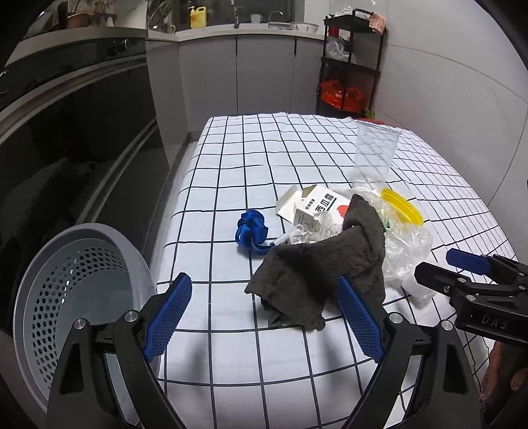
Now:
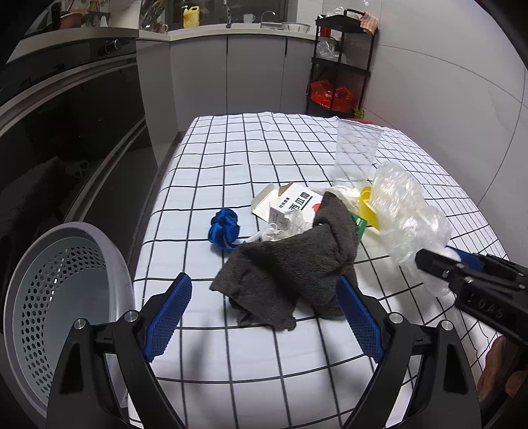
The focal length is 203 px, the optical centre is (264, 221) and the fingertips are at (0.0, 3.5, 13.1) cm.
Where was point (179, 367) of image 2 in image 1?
[208, 369]
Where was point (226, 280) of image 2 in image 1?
[262, 283]
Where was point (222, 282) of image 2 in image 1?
[259, 285]
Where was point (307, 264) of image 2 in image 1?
[341, 264]
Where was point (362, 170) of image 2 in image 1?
[379, 171]
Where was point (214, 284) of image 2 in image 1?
[249, 287]
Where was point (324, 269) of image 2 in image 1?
[357, 269]
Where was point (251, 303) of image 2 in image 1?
[285, 304]
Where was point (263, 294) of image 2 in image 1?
[295, 295]
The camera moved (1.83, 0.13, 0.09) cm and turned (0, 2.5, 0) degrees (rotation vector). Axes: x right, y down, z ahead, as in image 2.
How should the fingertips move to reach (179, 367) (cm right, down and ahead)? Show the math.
Same point in image 1: (208, 369)
Lens distortion: too large to triangulate
Depth by eye ~ 12.0 cm
Right of the camera ~ -6.8 cm
Down from the camera ~ 11.6 cm
Offset = (right, down, depth) - fingertips = (-6.8, 11.6, 12.0) - (0.0, 3.5, 13.1) = (-6.8, 8.1, -1.1) cm
Would closing now pinch that exact spot? no
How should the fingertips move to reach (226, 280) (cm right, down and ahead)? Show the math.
Same point in image 1: (262, 283)
Lens distortion: small
Corrected for the turn = (262, 283) rotated by (0, -2.5, 0) degrees = (253, 283)
Parallax in x = 253 - 226 = 27 px
Pixels from centre = 253 - 264 = -11 px
Depth = (focal length * move right - pixels from centre * move ahead) / parallax = (203 * 1.83 - (-11) * 0.09) / 27 = (371.49 - (-0.99)) / 27 = 372.48 / 27 = 13.8 cm
Right of the camera ~ -2.7 cm
Down from the camera ~ 4.2 cm
Offset = (right, down, depth) - fingertips = (-2.7, 4.2, 13.8) - (0.0, 3.5, 13.1) = (-2.7, 0.7, 0.7) cm
Would closing now pinch that exact spot? maybe
